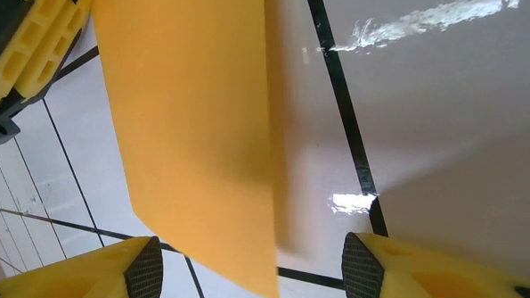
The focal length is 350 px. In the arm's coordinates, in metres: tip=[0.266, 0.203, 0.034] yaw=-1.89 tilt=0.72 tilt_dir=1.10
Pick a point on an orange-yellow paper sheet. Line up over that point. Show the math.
Orange-yellow paper sheet: pixel (178, 9)
Where the gripper would land: (301, 211)
Error right in the picture ~ -0.046 m
Error up in the picture ~ 0.060 m
Picture right, in the arm's axes = (cos(yaw), sin(yaw)) = (cos(-1.89), sin(-1.89)) = (-0.314, -0.949)
Picture up, in the arm's axes = (-sin(yaw), cos(yaw)) = (0.949, -0.314)
Move = error right * picture right + error up * picture up = -0.046 * (-0.314, -0.949) + 0.060 * (0.949, -0.314) = (0.071, 0.025) m
Target = tip + move = (0.266, 0.203) + (0.071, 0.025) = (0.337, 0.228) m
Length of the move = sqrt(0.071**2 + 0.025**2) = 0.075 m
Lined up already (within 0.02 m)? 0.075 >= 0.02, so no
